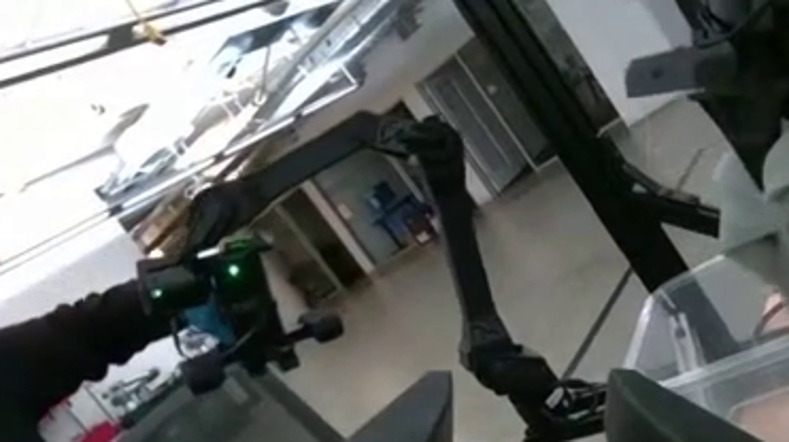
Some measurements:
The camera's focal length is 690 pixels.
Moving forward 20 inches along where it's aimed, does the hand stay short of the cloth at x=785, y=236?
no
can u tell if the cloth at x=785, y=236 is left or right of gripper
right
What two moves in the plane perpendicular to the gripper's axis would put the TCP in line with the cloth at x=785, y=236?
right: 8.1 inches / down: 3.0 inches
